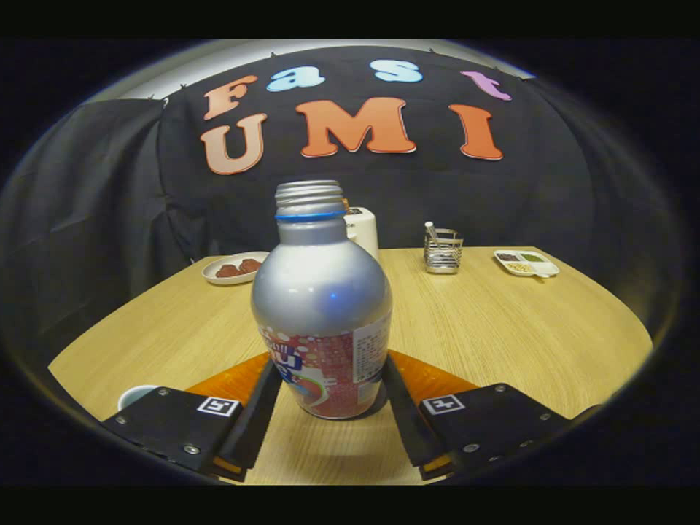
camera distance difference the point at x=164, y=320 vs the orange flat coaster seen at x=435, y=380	0.256 m
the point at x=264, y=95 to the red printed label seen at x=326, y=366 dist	0.973 m
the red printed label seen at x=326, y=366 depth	0.101 m
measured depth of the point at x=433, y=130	0.616 m
